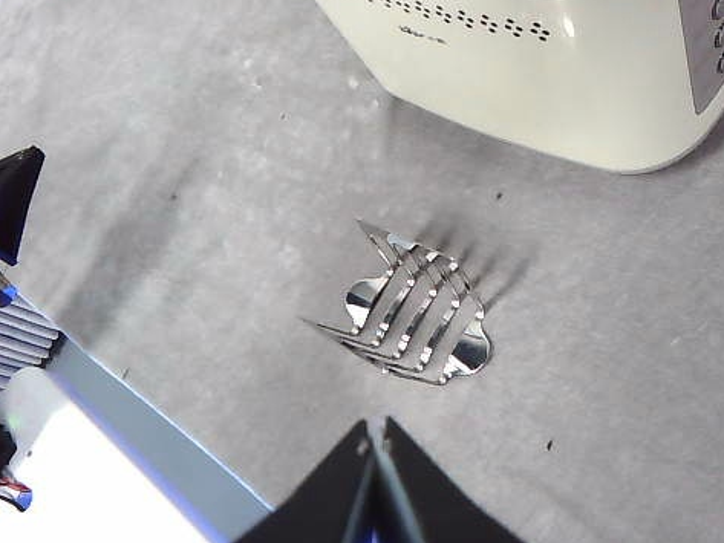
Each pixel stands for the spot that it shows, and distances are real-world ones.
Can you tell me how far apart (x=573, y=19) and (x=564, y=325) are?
183mm

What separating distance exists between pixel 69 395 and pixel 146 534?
6.13 inches

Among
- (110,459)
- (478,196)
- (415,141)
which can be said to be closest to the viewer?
(478,196)

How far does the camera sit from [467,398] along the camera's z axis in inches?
16.53

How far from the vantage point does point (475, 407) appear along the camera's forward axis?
41.5 cm

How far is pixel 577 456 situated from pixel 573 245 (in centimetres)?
12.7

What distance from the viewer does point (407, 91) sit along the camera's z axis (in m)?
0.479

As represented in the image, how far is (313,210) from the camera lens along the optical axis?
0.534m

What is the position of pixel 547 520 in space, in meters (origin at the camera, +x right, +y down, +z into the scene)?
(0.102, 0.137, 0.372)

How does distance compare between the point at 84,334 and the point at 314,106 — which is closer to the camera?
the point at 314,106

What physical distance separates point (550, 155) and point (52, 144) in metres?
0.537

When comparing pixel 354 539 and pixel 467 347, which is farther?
pixel 467 347

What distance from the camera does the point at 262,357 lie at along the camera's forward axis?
50.8 cm

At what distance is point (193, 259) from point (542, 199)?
292 mm

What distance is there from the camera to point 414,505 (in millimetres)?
92

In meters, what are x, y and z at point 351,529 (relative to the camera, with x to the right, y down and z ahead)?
(-0.001, 0.034, 0.089)

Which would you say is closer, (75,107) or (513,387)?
(513,387)

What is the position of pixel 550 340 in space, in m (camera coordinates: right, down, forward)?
(0.112, 0.041, 0.407)

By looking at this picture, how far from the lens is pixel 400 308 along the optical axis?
1.528ft

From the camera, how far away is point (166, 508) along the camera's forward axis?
1.645 ft

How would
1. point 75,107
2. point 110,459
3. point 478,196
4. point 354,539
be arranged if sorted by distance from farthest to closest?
point 75,107
point 110,459
point 478,196
point 354,539

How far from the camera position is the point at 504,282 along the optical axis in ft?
1.429

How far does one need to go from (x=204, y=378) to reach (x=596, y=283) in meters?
0.296
